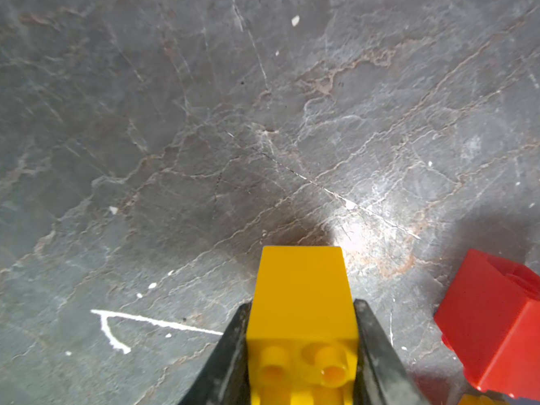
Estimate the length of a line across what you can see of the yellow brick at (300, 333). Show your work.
True span ≈ 2.9 cm
Edges: (246, 333), (358, 333)
Span in the image = 358 − 246 = 112 px
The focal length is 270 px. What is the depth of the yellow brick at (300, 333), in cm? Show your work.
Distance = focal length × true span ÷ span in the image = 270 × 2.9 ÷ 112 = 7.0 cm
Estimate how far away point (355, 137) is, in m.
0.108
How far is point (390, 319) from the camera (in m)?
0.132
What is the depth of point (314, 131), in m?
0.106
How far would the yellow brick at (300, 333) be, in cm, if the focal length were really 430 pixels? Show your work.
Distance = focal length × true span ÷ span in the image = 430 × 2.9 ÷ 112 = 11.1 cm
